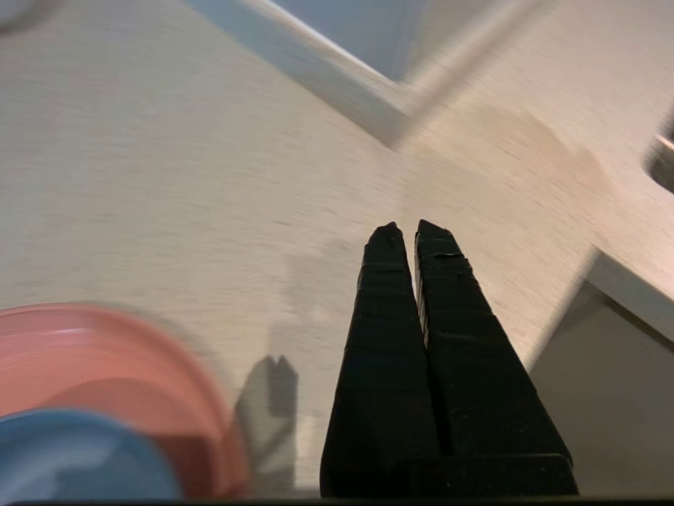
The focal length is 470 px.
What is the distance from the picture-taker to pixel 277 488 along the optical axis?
0.238 metres

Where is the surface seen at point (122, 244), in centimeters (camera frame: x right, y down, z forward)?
(-13.3, -0.5, 29.6)

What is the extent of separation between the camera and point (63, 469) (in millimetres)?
229

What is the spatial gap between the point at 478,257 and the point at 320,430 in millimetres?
155

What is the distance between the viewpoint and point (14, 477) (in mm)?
225

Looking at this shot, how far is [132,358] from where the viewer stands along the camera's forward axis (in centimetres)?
25.6

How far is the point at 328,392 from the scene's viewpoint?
0.258m

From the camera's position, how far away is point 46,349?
0.847ft

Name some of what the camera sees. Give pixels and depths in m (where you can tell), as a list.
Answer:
- pale tabletop (122,176)
- pink plate (51,354): 0.258 m
- blue bowl (36,461): 0.227 m

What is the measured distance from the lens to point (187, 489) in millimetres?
235

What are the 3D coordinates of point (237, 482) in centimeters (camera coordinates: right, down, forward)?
(-5.1, 11.6, 23.7)

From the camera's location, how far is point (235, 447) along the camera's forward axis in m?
0.243
